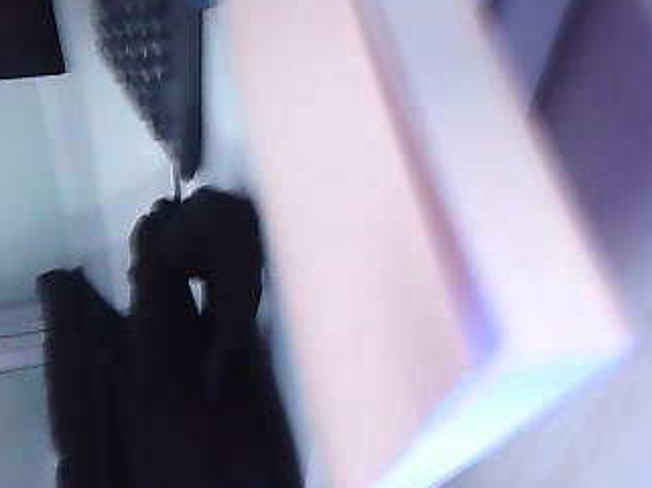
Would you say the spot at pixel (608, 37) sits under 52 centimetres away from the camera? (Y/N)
Y.

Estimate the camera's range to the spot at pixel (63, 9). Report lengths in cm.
62.5 centimetres.

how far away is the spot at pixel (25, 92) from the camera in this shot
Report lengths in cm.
75.9 centimetres.

